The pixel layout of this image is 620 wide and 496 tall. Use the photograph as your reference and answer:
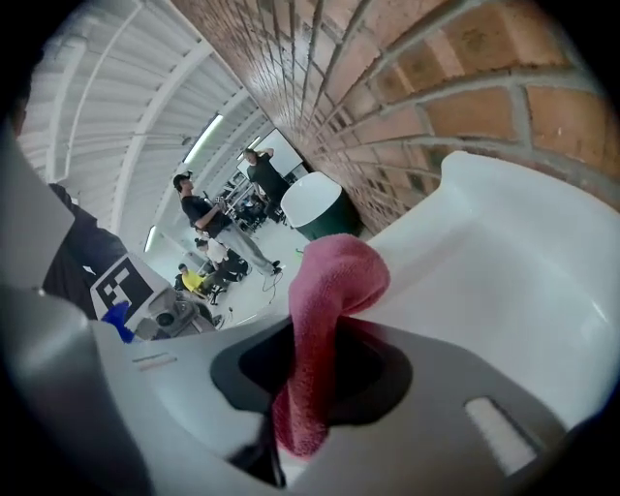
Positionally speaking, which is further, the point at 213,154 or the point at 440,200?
the point at 213,154

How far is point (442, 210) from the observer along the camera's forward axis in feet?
0.431

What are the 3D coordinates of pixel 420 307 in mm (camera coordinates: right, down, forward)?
(100, 59, 110)

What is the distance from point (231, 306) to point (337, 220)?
2.951 metres

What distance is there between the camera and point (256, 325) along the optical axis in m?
0.080

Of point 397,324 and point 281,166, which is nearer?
point 397,324

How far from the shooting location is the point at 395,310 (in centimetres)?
12.6

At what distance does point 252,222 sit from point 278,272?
2.541m

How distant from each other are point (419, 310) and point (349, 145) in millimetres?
507

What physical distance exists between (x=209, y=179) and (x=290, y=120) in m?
4.199

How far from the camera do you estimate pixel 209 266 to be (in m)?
3.283

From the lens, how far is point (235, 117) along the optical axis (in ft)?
9.979

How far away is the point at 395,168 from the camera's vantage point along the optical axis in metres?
0.283

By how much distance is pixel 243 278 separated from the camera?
316.6cm

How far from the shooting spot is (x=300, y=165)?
3081 millimetres

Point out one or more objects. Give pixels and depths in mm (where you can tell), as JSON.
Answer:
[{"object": "sink", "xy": [504, 251]}, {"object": "cloth", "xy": [333, 276], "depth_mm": 89}]

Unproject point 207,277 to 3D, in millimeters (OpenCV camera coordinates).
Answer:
(-2475, 812, 2997)

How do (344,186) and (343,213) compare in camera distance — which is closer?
(344,186)
